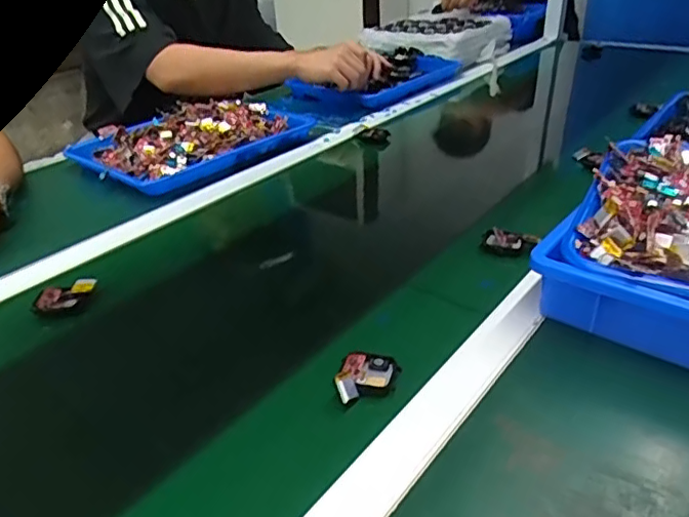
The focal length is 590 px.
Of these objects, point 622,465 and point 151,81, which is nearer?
point 622,465

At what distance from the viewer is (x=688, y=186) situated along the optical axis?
1.764 feet

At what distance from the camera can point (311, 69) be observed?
100.5cm

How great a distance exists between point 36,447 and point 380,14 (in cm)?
183.3

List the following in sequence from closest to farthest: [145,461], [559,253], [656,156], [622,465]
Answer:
1. [622,465]
2. [559,253]
3. [656,156]
4. [145,461]

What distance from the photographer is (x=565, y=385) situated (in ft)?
1.493

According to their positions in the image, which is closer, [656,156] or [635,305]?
[635,305]

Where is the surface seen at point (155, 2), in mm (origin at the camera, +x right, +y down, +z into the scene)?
(-385, -520, 1194)

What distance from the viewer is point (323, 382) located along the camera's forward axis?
0.445m

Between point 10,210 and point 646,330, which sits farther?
point 10,210

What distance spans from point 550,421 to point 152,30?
0.938 metres

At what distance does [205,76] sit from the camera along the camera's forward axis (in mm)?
1011

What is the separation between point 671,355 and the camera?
1.498 feet

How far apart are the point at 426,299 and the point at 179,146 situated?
51.2cm

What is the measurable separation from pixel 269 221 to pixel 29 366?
2.099 ft

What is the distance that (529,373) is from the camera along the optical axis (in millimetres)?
455

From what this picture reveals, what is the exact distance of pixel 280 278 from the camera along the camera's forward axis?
210.2cm

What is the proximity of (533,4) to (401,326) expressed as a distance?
137.6cm

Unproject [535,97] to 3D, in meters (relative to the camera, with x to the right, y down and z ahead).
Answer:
(0.543, -0.456, 1.667)

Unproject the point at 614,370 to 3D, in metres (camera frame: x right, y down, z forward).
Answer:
(0.218, 0.090, 0.472)

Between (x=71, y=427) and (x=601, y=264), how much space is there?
1.263 metres

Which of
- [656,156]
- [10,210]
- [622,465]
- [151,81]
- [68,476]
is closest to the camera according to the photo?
[622,465]

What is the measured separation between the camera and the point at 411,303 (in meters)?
0.541
